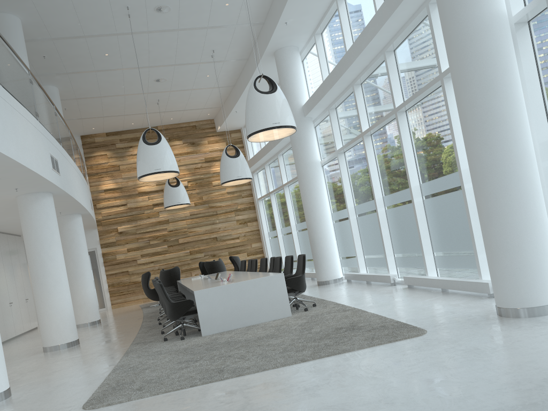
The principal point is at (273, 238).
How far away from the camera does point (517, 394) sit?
300cm

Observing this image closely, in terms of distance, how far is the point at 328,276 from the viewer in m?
12.0

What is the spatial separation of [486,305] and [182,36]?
955 cm

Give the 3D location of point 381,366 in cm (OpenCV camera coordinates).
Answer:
(94, 112, 415)

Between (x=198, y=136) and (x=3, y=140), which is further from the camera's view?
(x=198, y=136)

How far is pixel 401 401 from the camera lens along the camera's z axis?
10.7ft

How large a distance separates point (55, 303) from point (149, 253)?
9.16 metres

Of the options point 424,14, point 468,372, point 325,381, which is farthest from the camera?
point 424,14

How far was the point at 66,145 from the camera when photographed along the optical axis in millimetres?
11325

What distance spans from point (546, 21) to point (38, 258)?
8.93m

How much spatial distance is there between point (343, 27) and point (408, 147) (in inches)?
133

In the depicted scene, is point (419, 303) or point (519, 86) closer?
point (519, 86)

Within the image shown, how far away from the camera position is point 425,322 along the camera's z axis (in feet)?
18.3

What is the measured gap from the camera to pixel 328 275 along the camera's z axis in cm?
1200

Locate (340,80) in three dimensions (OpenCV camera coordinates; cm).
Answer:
(135, -323, 972)

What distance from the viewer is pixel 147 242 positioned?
18363 mm

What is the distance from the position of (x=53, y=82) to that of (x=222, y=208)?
7860 millimetres

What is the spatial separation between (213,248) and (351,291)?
1000 centimetres

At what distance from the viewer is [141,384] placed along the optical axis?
509 centimetres

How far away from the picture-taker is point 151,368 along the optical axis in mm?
5812

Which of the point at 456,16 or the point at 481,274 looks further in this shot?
the point at 481,274

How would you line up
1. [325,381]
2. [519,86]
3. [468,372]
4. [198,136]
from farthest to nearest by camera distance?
[198,136], [519,86], [325,381], [468,372]

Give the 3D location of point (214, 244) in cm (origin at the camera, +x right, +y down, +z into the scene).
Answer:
(-237, 24, 1887)
